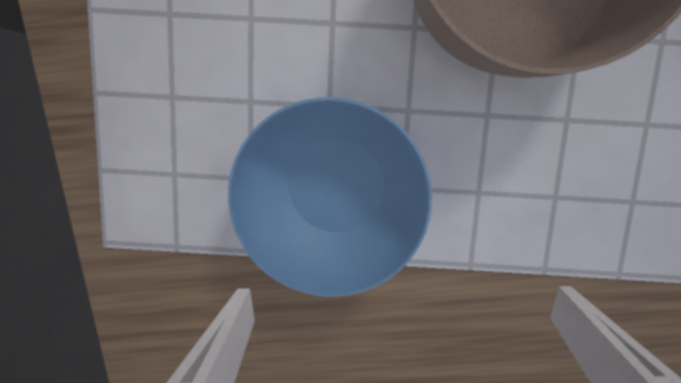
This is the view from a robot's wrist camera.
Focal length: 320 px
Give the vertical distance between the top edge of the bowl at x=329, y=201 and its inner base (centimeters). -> about 2.8 centimeters
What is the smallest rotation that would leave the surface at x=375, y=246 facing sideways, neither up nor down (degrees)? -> about 40 degrees
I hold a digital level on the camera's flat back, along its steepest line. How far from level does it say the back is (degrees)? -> about 14 degrees
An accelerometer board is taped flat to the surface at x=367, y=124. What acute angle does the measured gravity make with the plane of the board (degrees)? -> about 38 degrees
